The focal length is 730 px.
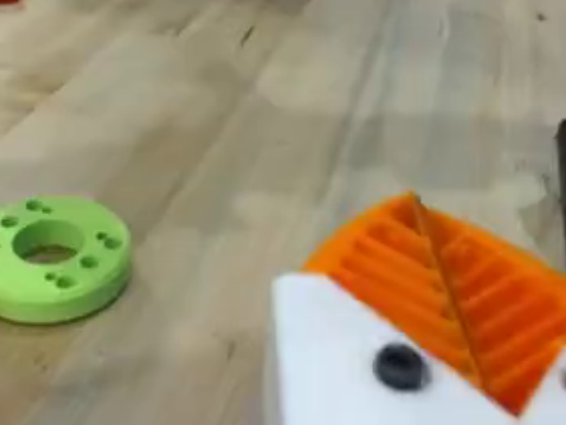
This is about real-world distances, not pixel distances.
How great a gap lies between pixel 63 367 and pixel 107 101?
10.32 inches

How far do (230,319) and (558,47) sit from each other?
0.503 metres

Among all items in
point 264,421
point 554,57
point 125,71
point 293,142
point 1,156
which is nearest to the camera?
point 264,421

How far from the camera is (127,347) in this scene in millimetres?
366

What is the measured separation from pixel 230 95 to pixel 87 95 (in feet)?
0.370

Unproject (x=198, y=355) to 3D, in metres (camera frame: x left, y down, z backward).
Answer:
(0.043, 0.071, -0.368)

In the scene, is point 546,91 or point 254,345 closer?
point 254,345

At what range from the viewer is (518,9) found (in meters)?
0.804

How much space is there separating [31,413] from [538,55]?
0.573 meters

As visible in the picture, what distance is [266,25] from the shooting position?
704mm

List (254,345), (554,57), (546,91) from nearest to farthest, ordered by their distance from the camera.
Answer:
(254,345)
(546,91)
(554,57)

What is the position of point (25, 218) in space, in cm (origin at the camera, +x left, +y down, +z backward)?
(14.5, 0.3, -40.4)

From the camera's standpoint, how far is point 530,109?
2.030ft

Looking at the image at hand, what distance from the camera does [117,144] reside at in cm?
51.2

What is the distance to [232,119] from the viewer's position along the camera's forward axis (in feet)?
1.817

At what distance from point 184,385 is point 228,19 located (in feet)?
1.474

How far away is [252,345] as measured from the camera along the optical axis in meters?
0.377

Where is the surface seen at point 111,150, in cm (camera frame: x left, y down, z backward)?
(12.0, -4.4, -50.4)

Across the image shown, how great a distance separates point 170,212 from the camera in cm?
45.5

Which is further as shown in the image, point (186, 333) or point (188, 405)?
point (186, 333)

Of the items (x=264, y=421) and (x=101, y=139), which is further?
(x=101, y=139)

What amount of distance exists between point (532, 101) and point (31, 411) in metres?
0.478

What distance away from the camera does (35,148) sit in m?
0.496
